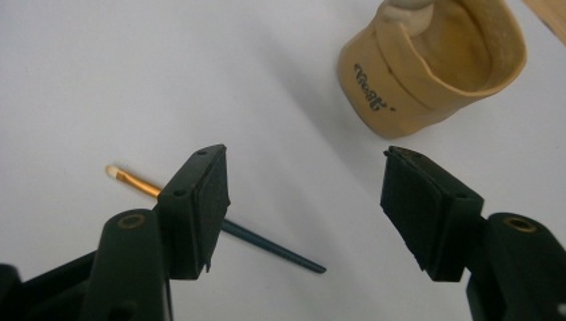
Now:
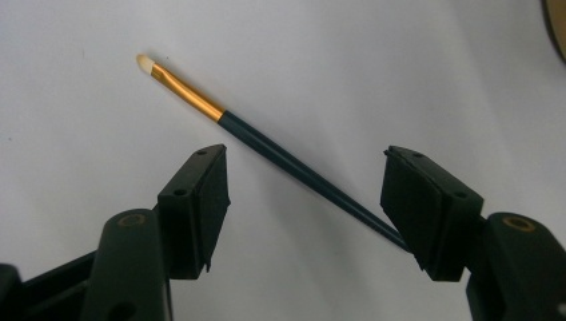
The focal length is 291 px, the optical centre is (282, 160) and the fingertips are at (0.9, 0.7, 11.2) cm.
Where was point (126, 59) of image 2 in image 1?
[97, 170]
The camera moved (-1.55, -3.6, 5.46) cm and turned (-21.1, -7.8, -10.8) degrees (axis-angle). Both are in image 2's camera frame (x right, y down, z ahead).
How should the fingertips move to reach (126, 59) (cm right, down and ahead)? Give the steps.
Match in image 1: (97, 170)
Lens distortion: small
Corrected for the turn = (97, 170) rotated by (21.1, 7.8, 10.8) degrees = (149, 31)
Disparity in y = 31 − 59 = -28 px
Pixels from centre = 31 − 160 = -129 px
Depth = (focal length × move down − pixels from centre × move ahead) ÷ disparity = (291 × (-3.6) − (-129) × 5.46) ÷ (-28) = (-1047.6 − (-704.34)) ÷ (-28) = -343.26 ÷ (-28) = 12.3 cm
Right of the camera = (x − centre x) × depth ÷ focal length = (126 − 282) × 12.3 ÷ 291 = -6.6 cm
Down from the camera = (y − centre y) × depth ÷ focal length = (59 − 160) × 12.3 ÷ 291 = -4.3 cm
Offset = (right, down, depth) − fingertips = (-6.6, -4.3, 12.3) − (0.9, 0.7, 11.2) = (-7.5, -5.0, 1.1) cm
Would the fingertips close on that exact spot? no
